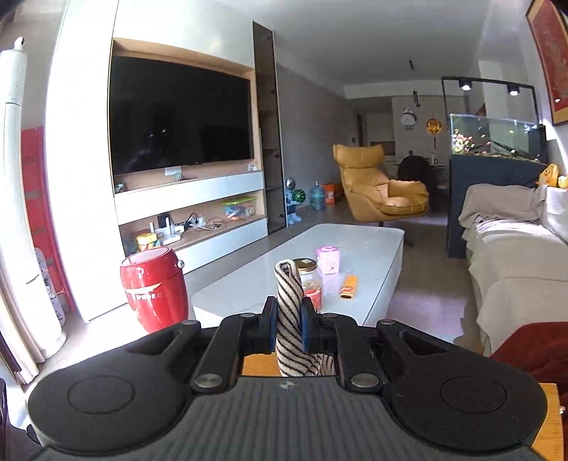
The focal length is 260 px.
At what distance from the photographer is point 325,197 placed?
4673 millimetres

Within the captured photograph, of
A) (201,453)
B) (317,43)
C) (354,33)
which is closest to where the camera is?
(201,453)

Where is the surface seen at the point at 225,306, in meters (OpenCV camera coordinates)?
(-0.203, 0.218, 0.836)

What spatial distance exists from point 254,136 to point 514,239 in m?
2.649

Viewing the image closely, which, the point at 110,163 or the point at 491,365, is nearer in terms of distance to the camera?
the point at 491,365

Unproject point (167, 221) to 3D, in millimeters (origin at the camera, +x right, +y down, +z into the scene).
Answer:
(-1093, -163, 2224)

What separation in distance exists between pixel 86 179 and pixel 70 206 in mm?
213

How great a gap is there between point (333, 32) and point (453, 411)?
13.087ft

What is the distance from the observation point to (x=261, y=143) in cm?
288.0

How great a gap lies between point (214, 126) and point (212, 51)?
798 millimetres

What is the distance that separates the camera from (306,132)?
399.6 centimetres

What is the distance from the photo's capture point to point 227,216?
2.833m

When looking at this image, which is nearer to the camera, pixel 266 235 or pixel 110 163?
pixel 110 163

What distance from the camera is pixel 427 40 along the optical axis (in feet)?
8.294

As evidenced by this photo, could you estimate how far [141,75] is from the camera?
1.576m

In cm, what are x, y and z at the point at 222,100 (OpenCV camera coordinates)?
(-66.1, -140.9, 234.6)

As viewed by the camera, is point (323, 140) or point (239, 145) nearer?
point (239, 145)

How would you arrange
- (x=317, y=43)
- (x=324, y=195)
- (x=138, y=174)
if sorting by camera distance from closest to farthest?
(x=138, y=174)
(x=317, y=43)
(x=324, y=195)

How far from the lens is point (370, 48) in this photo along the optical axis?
3.193 metres

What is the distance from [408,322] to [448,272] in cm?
76.3

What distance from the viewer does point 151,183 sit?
194.7 cm

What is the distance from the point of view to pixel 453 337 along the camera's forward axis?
3.541 feet

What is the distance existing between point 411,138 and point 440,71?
1.835 meters
